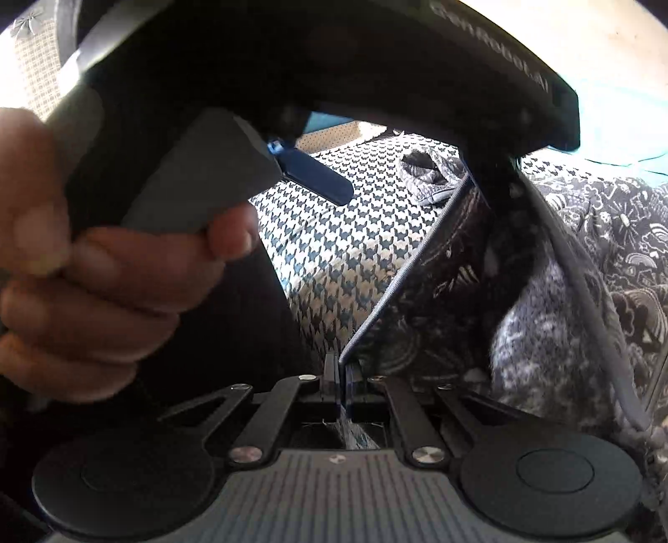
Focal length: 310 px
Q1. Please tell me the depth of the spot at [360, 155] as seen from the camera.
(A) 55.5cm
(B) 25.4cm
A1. A

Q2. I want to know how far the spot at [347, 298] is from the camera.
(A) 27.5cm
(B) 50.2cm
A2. A

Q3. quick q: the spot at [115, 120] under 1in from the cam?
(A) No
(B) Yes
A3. A

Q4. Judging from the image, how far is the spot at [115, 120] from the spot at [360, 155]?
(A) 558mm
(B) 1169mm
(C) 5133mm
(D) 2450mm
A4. A

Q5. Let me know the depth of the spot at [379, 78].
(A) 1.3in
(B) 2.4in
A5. B

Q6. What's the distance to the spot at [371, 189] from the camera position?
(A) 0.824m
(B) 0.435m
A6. B

